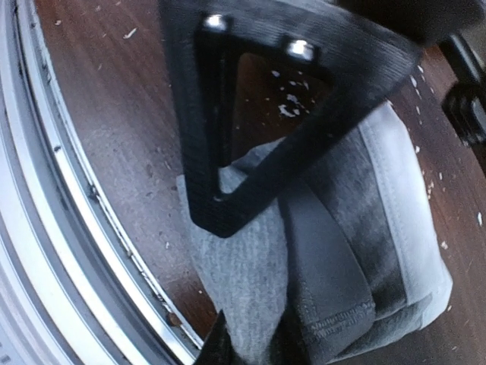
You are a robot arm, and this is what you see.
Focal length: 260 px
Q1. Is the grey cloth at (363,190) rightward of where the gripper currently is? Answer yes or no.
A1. yes

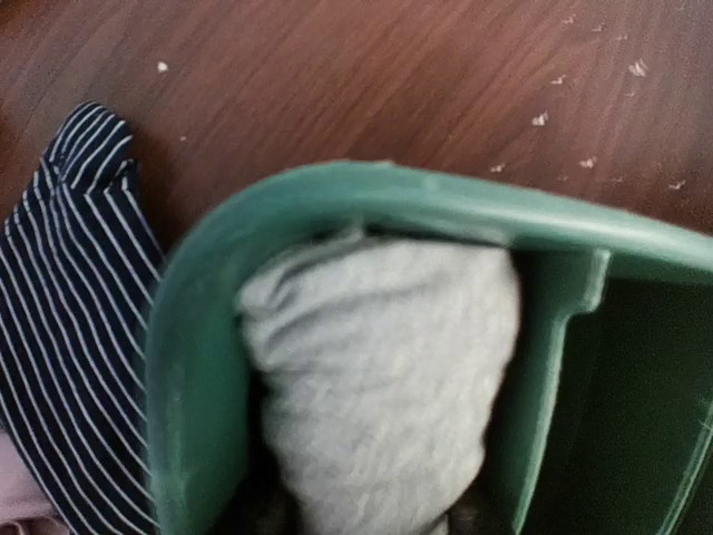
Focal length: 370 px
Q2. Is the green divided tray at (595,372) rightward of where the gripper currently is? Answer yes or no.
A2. yes

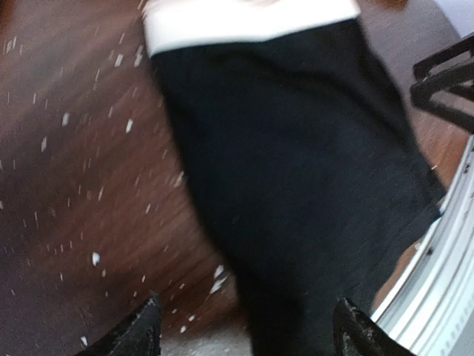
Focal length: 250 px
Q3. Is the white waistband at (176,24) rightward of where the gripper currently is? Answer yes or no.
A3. no

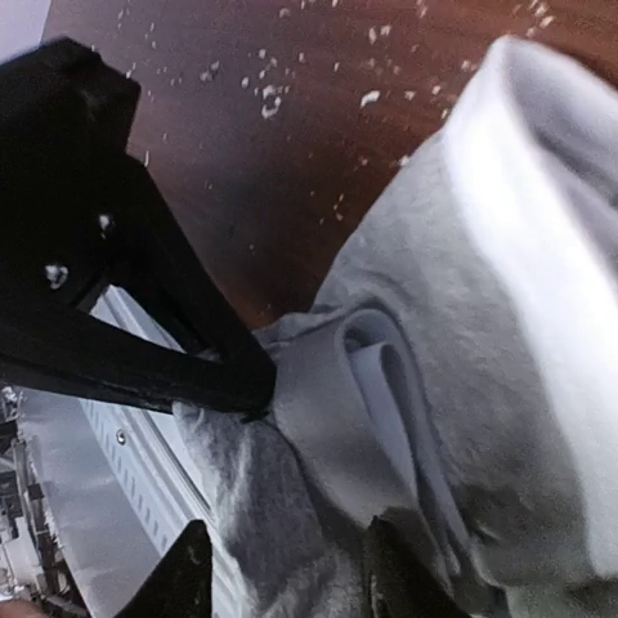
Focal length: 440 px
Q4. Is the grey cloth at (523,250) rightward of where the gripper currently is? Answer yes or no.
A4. yes

